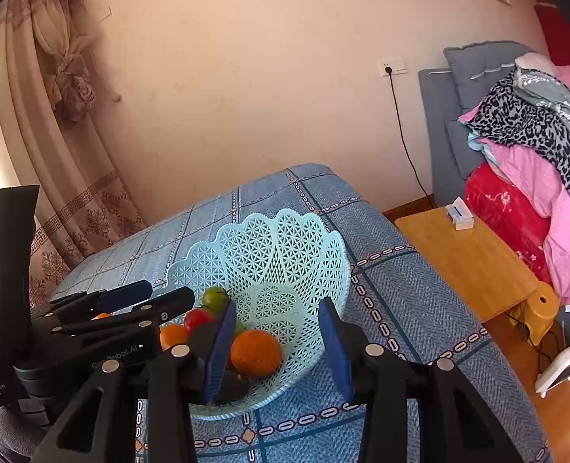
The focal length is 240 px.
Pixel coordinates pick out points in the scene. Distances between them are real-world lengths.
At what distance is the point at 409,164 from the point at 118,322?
1528 mm

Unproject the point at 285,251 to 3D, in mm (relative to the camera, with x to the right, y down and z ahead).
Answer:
(1, 21, 263)

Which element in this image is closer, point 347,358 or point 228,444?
point 347,358

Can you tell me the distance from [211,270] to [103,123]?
1226mm

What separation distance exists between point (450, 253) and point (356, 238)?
703 millimetres

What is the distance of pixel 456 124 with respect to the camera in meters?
0.949

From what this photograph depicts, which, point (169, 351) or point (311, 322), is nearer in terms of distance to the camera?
point (169, 351)

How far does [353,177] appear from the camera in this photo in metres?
1.290

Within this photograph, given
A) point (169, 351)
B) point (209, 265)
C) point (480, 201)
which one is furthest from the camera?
point (480, 201)

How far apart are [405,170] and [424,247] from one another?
2.206 feet

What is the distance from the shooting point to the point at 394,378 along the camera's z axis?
0.198ft

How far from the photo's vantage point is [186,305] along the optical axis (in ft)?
0.542

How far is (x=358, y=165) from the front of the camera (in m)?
1.261

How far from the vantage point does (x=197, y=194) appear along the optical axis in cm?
120.8

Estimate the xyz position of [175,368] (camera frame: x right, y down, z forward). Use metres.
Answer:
(-0.035, 0.043, 0.063)

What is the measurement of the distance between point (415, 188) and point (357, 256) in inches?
54.61

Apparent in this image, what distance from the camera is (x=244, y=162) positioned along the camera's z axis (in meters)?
1.169

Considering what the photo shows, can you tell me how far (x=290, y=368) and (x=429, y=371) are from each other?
121 millimetres

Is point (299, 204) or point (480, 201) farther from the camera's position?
point (480, 201)

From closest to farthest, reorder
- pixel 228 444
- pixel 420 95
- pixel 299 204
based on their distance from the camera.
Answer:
pixel 228 444
pixel 299 204
pixel 420 95

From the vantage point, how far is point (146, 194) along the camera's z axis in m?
1.150

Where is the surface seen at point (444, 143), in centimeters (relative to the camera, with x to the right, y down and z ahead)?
(90.2, -50.7, 109.4)

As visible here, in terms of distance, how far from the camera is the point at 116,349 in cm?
8.4
